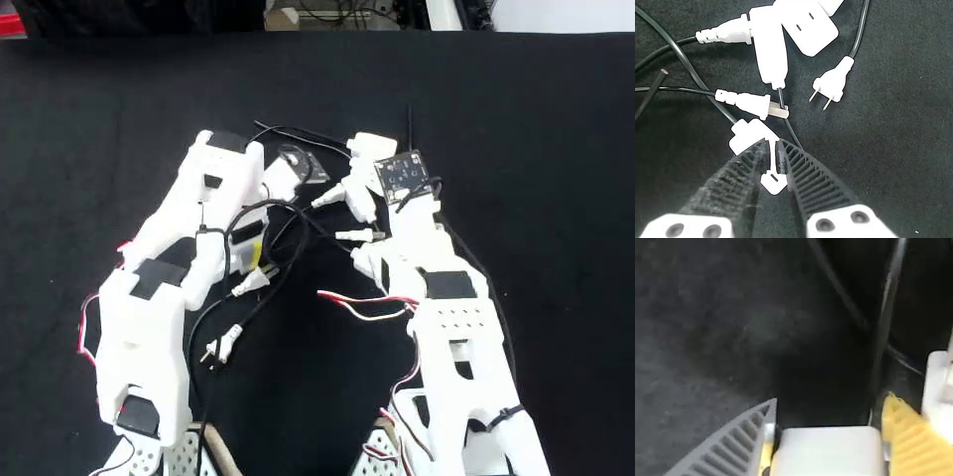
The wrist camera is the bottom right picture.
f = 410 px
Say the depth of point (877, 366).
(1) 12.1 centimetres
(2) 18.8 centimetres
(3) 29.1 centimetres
(1)
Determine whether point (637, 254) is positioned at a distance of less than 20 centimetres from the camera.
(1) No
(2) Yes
(2)
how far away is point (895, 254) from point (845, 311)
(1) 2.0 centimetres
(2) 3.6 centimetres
(1)
